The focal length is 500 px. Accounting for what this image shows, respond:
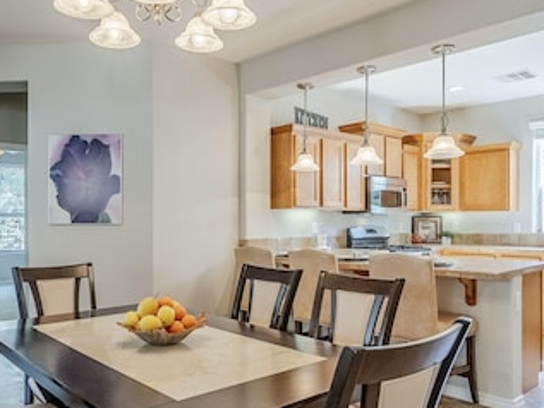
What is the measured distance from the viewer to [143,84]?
13.2 feet

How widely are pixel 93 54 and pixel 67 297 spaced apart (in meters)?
2.18

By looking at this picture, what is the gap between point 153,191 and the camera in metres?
4.00

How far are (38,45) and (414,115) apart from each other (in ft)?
16.7

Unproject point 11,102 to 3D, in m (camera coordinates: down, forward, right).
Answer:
(-1.06, 5.05, -2.72)

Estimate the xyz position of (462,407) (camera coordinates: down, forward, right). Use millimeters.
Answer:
(1351, 3374, 1249)

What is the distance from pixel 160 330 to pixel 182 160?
254cm

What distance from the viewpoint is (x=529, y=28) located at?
10.2 ft

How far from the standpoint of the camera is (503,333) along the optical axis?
11.1ft

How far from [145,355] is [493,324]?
255cm

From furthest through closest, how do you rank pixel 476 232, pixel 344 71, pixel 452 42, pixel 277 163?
pixel 476 232 > pixel 277 163 > pixel 344 71 > pixel 452 42

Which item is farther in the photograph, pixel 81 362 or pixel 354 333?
pixel 354 333

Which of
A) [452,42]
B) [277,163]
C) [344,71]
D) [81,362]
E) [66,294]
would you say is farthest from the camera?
[277,163]

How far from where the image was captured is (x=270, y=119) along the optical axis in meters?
5.03

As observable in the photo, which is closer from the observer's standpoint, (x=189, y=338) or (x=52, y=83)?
(x=189, y=338)

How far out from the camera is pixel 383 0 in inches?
133

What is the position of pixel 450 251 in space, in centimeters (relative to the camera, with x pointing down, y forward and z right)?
(58, 623, 214)

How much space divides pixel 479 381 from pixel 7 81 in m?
4.29

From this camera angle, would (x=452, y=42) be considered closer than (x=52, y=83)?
Yes

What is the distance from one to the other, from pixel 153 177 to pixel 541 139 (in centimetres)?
485

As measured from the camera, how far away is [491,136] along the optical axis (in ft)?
22.0

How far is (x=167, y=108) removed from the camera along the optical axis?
413 cm

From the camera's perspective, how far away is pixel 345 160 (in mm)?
5530
